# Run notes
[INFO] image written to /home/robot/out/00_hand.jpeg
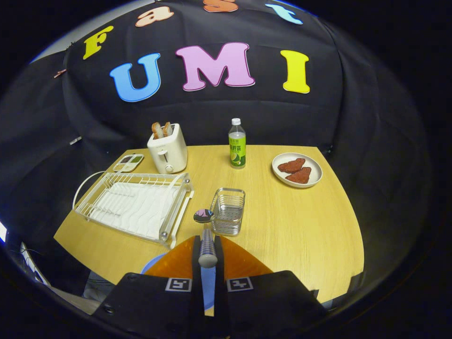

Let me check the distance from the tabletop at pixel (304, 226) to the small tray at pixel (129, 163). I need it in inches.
32.3 inches
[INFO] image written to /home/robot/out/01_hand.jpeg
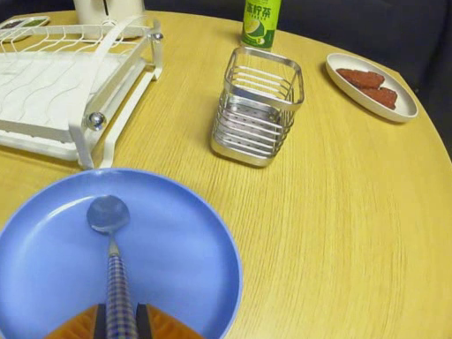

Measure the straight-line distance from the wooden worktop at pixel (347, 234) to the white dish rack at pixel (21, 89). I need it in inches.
18.7 inches
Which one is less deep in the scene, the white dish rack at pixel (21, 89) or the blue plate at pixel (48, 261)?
the blue plate
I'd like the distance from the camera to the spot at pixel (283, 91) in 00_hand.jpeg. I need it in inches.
26.3 inches
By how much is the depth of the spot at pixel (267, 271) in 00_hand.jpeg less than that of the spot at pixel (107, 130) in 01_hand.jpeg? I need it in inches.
9.3 inches
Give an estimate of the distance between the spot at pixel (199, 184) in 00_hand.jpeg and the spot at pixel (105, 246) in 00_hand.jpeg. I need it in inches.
16.7 inches
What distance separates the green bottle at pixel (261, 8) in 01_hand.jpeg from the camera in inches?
17.1 inches
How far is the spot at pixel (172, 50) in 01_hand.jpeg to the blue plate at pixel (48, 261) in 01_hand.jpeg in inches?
17.6 inches
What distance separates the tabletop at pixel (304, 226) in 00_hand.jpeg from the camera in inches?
14.1 inches
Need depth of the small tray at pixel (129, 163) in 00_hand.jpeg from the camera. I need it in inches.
27.1 inches
